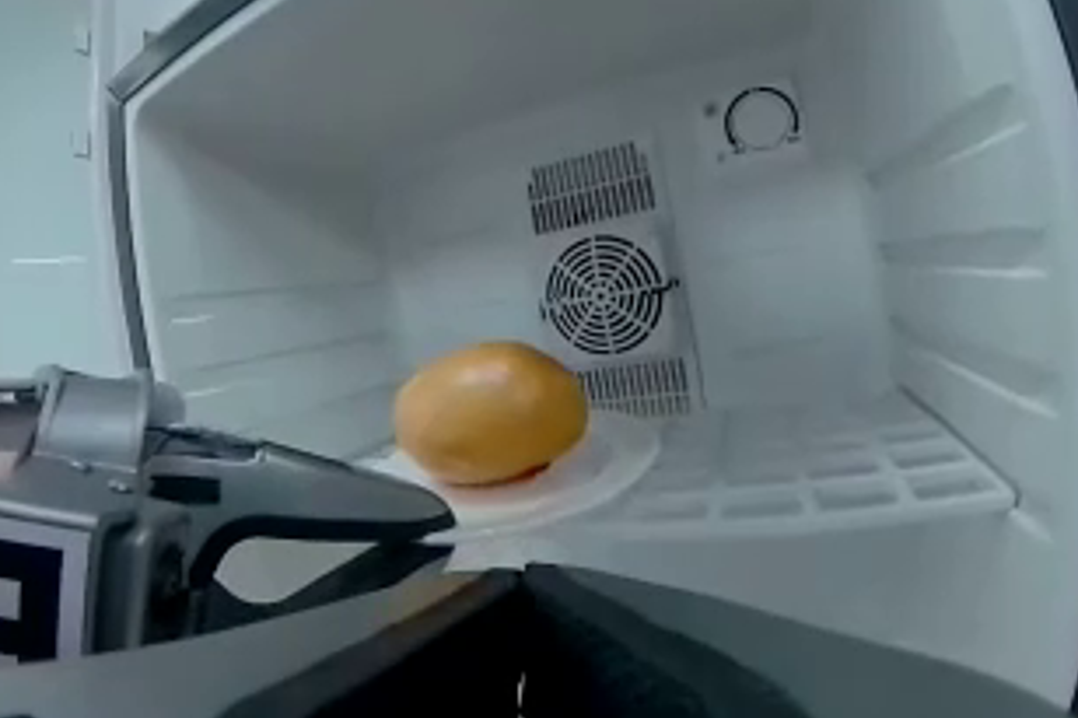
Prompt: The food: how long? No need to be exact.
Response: 3 inches

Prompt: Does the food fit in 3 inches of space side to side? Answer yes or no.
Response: yes

